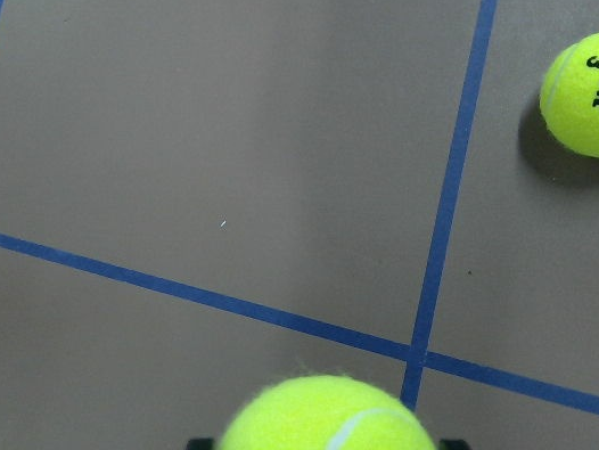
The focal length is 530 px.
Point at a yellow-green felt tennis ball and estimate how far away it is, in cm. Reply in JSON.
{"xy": [593, 88], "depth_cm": 26.7}
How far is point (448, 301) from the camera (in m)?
0.326
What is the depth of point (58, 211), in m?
0.410
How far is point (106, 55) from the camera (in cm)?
42.0
